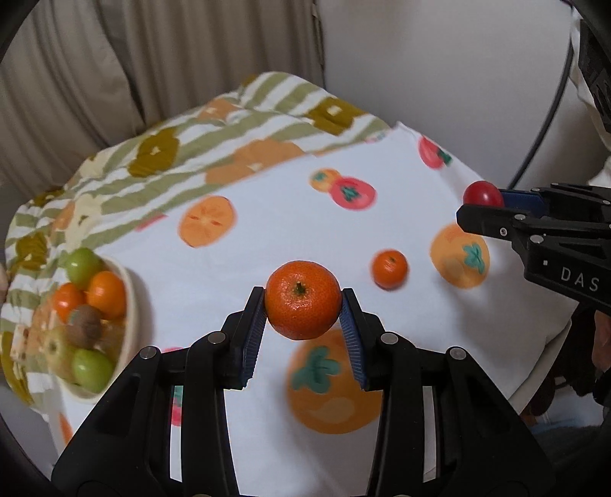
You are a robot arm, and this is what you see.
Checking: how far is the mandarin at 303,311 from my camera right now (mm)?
96 mm.
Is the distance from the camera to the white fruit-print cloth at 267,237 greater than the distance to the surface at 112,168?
No.
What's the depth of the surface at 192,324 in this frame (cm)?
20.9 cm.
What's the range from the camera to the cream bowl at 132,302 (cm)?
19.0 cm.
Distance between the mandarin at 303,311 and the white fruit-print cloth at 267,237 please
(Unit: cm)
17.8 cm.
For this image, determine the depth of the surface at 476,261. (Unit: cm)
22.1 cm.
